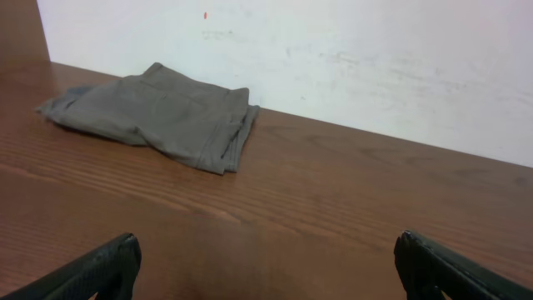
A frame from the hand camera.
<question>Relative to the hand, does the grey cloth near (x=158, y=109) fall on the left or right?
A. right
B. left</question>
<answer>B</answer>
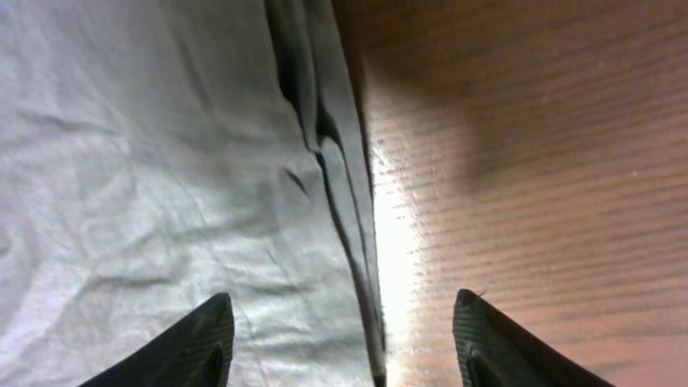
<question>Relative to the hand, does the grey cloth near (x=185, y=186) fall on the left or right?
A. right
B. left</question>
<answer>B</answer>
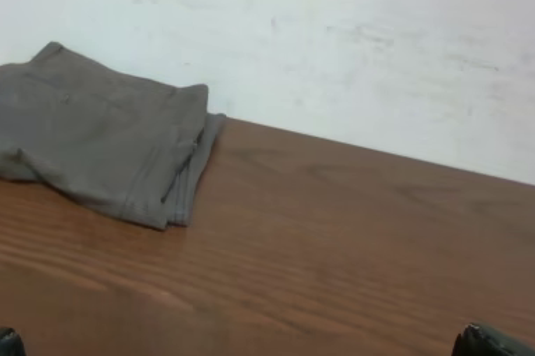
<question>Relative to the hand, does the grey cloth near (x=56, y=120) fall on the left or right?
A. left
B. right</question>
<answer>A</answer>
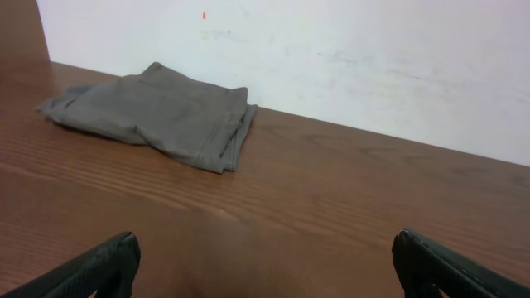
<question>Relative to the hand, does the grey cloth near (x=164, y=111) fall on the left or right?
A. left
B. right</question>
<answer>A</answer>
